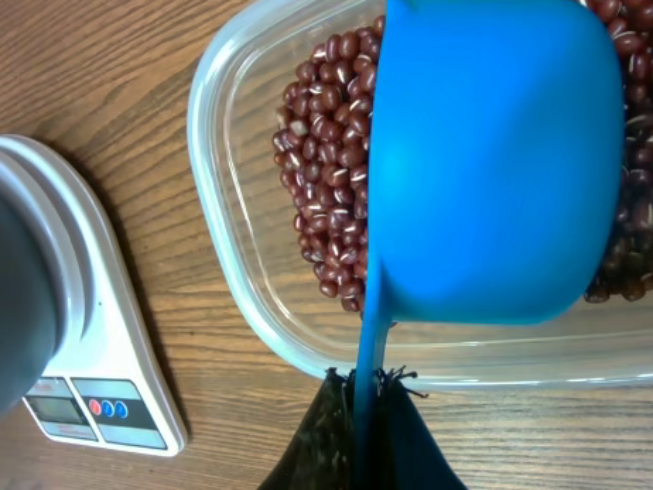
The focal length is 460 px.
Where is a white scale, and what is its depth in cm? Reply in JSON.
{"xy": [101, 404], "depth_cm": 30.4}
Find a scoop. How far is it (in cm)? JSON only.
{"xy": [496, 141], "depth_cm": 8.8}
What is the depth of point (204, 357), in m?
0.277
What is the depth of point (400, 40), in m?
0.094
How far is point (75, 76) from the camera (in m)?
0.262
